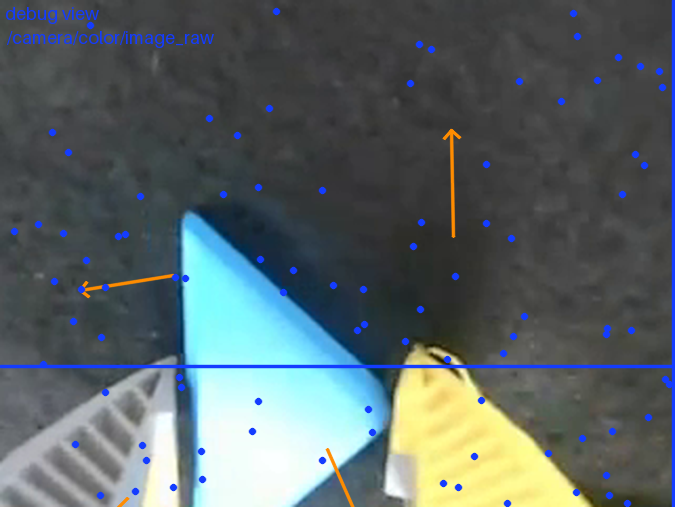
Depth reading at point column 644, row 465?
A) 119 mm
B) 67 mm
A) 119 mm
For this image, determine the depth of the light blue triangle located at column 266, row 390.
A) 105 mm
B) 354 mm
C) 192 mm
A) 105 mm
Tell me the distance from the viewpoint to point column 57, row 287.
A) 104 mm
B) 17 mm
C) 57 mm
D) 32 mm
A) 104 mm
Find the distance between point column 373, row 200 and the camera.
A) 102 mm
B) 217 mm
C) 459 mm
A) 102 mm
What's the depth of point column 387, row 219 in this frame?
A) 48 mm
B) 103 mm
B) 103 mm
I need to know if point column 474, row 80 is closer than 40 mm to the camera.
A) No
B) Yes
A) No
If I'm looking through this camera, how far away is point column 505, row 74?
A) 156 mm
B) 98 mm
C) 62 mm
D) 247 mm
B) 98 mm
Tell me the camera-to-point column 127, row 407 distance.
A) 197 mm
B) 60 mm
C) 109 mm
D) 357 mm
C) 109 mm
